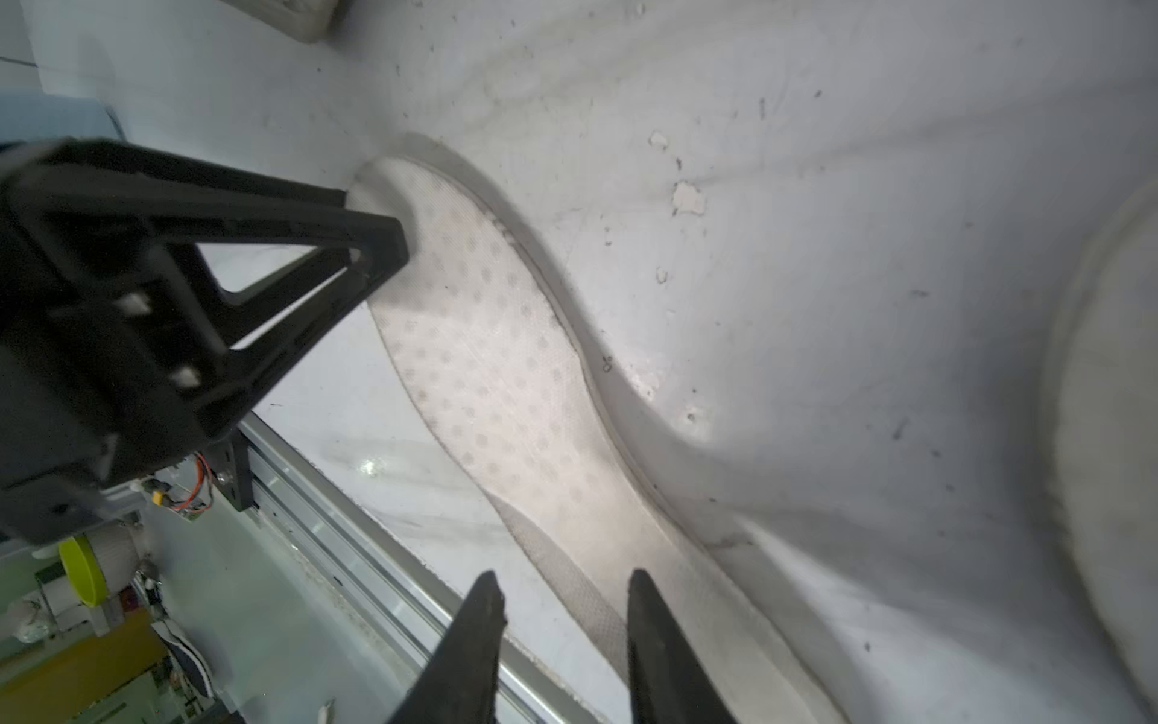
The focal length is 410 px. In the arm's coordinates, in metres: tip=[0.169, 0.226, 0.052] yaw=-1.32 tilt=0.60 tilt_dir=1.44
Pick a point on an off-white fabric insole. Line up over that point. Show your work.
Off-white fabric insole: pixel (488, 363)
Spot straight below the gripper: (628, 510)
Gap right in the picture ≈ -0.053 m
Gap up in the picture ≈ 0.036 m
Picture right, in the arm's axes = (cos(yaw), sin(yaw)) = (cos(-1.32), sin(-1.32)) = (0.248, -0.969)
Picture up, in the arm's axes = (-sin(yaw), cos(yaw)) = (0.969, 0.248)
Move = gap right × picture right + gap up × picture up = -0.053 × (0.248, -0.969) + 0.036 × (0.969, 0.248) = (0.022, 0.060) m
Target = tip + move = (0.169, 0.226) + (0.022, 0.060) = (0.191, 0.286) m
Distance to move = √(0.022² + 0.060²) = 0.064 m
Lined up before moving (within 0.02 m)? 0.064 ≥ 0.02, so no
